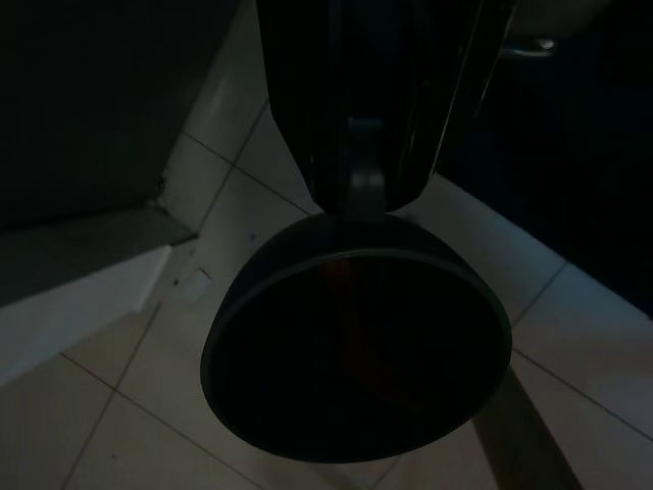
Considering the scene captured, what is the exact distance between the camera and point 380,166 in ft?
0.26

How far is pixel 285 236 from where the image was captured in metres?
0.10

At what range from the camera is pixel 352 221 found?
0.09 m

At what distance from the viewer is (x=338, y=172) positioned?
0.257 feet

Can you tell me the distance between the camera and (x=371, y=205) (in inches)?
3.25

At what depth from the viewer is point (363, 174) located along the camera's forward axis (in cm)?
7.8

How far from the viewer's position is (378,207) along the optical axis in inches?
3.27

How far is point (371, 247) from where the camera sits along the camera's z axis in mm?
78

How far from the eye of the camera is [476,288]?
0.299 ft
